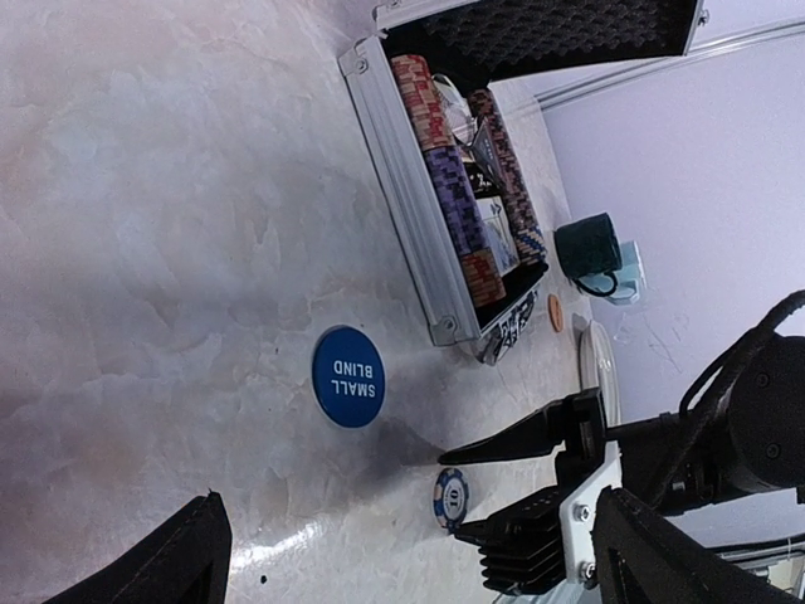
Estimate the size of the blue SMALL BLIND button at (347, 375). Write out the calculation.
Physical span ~ 5.0 cm
Edges: (347, 326), (347, 428)
Apparent span = 428 - 326 = 102 px
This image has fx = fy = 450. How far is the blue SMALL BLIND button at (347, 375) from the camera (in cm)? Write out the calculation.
Distance from the camera = focal length * physical span / apparent span = 450 * 5.0 / 102 = 22.1 cm
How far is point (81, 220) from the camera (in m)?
0.12
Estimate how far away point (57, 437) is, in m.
0.10
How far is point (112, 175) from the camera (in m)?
0.13
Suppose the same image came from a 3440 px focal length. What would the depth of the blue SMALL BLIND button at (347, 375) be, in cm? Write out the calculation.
Distance from the camera = focal length * physical span / apparent span = 3440 * 5.0 / 102 = 168.6 cm
